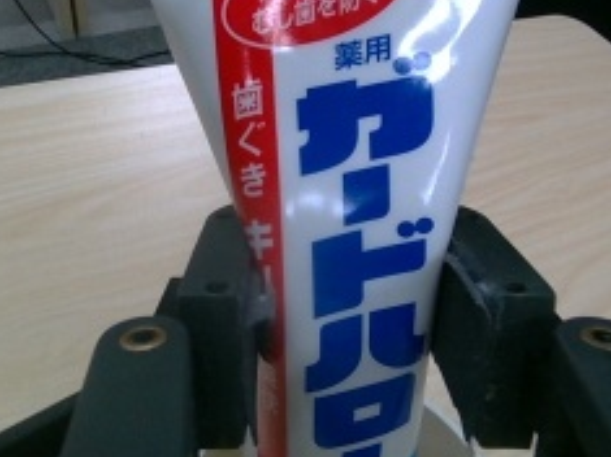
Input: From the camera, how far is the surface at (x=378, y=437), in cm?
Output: Depth: 9.5 centimeters.
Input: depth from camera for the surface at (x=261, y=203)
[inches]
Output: Depth: 3.1 inches.
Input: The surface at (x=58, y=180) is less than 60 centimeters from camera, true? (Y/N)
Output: Y.
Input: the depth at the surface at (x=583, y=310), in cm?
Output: Roughly 29.9 centimeters.
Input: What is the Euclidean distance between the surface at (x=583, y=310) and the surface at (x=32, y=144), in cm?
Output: About 30.6 centimeters apart.
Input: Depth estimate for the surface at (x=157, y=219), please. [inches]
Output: Depth: 11.2 inches.
